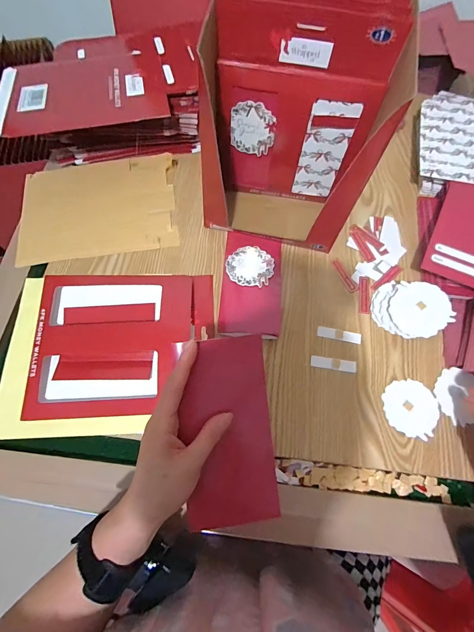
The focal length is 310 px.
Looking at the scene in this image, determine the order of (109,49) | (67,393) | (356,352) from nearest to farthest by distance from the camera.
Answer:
1. (67,393)
2. (356,352)
3. (109,49)

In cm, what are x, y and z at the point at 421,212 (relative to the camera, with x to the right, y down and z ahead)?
(29.3, -16.4, 49.7)

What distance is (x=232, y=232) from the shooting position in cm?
47.4

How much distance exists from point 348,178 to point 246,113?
15.1 cm

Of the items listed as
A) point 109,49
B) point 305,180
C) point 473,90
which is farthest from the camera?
point 473,90

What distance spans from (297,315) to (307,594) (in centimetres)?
33.5

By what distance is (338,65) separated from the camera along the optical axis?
0.337 meters

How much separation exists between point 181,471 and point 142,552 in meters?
0.076

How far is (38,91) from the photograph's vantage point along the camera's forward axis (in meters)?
0.451

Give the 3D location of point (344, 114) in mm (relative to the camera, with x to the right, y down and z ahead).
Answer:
(126, -236, 366)

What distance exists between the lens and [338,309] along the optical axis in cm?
44.1

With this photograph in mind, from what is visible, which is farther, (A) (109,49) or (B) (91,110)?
(A) (109,49)

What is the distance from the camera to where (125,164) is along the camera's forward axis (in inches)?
20.46

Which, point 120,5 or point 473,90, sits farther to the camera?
point 473,90

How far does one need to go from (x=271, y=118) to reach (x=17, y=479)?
541mm

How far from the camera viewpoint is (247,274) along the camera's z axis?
443 millimetres

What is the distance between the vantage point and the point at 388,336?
428mm

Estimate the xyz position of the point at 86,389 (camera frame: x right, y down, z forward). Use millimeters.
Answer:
(-188, 91, 391)

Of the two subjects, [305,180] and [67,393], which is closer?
[67,393]

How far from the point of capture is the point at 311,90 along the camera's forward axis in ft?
1.159

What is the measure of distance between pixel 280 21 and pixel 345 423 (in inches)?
17.41

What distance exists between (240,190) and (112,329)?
0.947 ft

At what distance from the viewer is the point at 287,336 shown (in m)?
0.424
